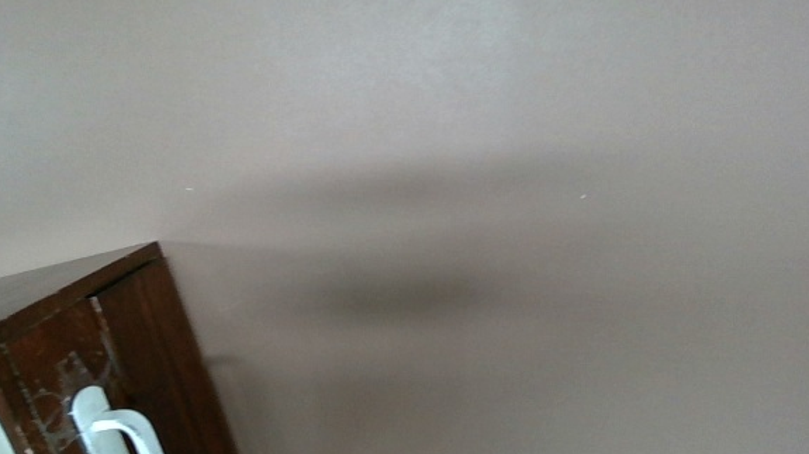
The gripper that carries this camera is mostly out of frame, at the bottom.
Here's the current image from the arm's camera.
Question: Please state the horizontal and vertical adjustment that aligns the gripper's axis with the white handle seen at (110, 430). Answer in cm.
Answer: left: 16.0 and down: 8.9

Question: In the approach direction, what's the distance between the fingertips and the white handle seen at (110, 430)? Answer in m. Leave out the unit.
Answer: 0.187

